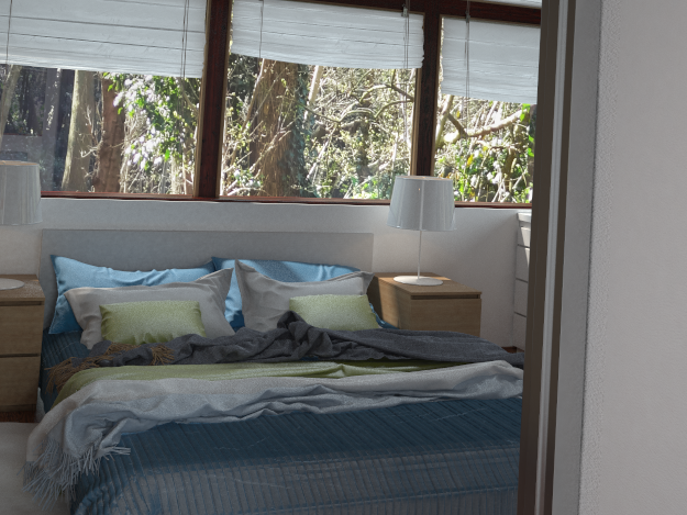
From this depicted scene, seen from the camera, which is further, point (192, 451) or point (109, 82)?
point (109, 82)

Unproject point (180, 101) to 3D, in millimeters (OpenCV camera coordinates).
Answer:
(-922, -871, 5375)

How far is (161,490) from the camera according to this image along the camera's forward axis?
311cm

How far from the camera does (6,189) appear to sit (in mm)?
4520

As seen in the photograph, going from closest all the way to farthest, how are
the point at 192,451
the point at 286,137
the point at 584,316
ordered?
1. the point at 584,316
2. the point at 192,451
3. the point at 286,137

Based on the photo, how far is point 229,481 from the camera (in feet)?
10.5

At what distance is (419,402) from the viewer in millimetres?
4031

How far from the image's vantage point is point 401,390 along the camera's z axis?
406 centimetres

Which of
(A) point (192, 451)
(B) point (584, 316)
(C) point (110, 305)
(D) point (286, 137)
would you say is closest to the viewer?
(B) point (584, 316)

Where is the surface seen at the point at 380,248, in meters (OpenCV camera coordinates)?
(0.22, -0.06, 5.82)

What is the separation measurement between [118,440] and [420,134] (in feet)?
10.3

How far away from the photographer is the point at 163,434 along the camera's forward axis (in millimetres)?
3483

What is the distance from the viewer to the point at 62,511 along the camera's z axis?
3.52 m

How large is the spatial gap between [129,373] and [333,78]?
2501 mm

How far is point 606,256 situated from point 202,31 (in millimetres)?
4230

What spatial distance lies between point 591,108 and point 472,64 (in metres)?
4.64

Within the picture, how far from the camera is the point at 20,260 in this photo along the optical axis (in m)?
5.08

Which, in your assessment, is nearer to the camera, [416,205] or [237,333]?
[237,333]

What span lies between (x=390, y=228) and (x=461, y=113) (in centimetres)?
89

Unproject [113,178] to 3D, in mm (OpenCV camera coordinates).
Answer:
(-1266, -432, 5314)

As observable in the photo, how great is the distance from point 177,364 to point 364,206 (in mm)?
1921

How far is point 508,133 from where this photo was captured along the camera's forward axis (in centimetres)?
619

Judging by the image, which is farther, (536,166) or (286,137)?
(286,137)
